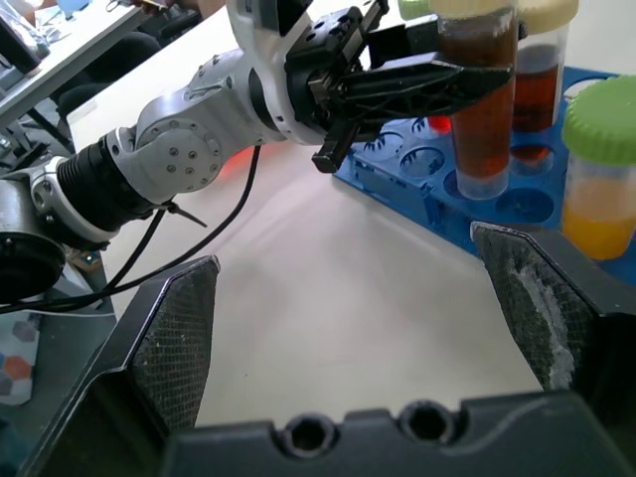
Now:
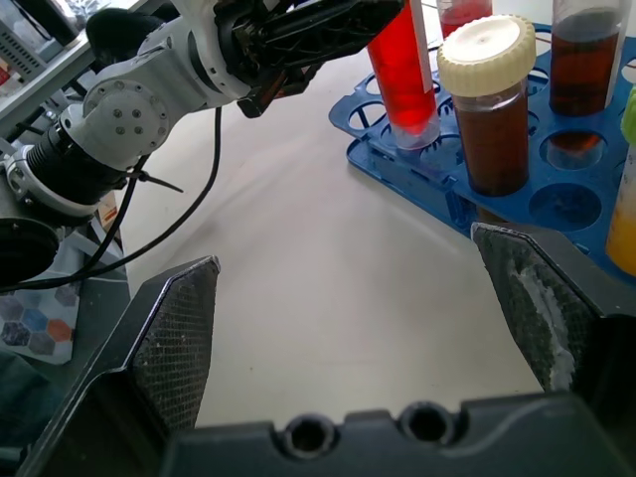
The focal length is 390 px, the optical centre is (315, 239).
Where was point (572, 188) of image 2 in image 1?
[531, 190]
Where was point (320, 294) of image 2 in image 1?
[313, 299]
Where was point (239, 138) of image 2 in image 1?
hidden
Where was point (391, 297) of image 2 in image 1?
[379, 297]
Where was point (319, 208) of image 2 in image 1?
[305, 220]
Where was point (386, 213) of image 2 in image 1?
[368, 222]
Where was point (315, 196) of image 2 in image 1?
[300, 210]
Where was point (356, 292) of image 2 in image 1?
[346, 295]
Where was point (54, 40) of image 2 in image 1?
[14, 68]
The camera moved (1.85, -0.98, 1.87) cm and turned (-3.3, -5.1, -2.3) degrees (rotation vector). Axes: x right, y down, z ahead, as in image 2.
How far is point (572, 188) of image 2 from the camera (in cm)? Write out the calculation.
In image 1: (531, 190)
Lens distortion: small
Corrected for the turn = (531, 190) rotated by (3.3, 5.1, 2.3) degrees = (583, 174)
Shift in y = 174 - 188 = -14 px
Pixels from centre = 174 - 239 = -65 px
Depth = (focal length * move down - pixels from centre * move ahead) / shift = (390 * (-0.98) - (-65) * 1.87) / (-14) = (-382.2 - (-121.55)) / (-14) = -260.65 / (-14) = 18.6 cm
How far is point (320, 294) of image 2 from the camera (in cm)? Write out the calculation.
In image 1: (313, 299)
Lens distortion: small
Corrected for the turn = (313, 299) rotated by (3.3, 5.1, 2.3) degrees = (346, 277)
Shift in x = 346 - 320 = 26 px
Pixels from centre = 346 - 315 = 31 px
Depth = (focal length * move right - pixels from centre * move ahead) / shift = (390 * 1.85 - 31 * 1.87) / 26 = (721.5 - 57.97) / 26 = 663.53 / 26 = 25.5 cm
